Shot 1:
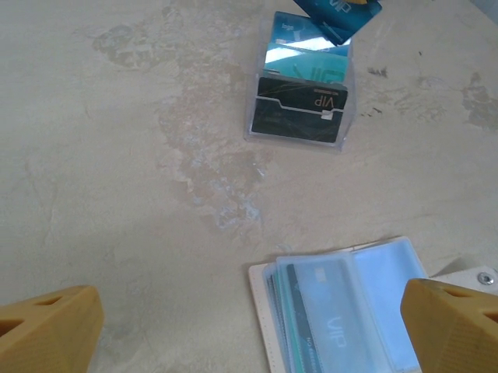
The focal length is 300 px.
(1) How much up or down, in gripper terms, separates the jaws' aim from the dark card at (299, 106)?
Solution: 0.4 in up
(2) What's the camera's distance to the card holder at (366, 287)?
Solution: ~10.0 in
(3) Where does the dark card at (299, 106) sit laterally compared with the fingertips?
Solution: 2.0 in right
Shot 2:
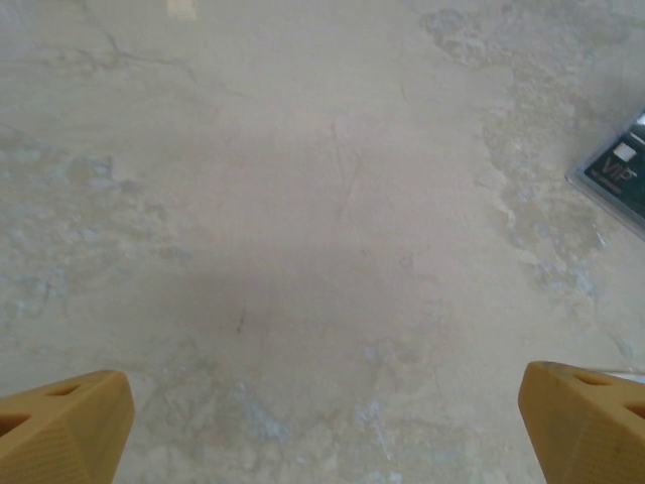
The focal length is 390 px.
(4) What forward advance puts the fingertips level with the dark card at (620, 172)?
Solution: ~8.3 in
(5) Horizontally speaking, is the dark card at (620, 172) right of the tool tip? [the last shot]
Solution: yes
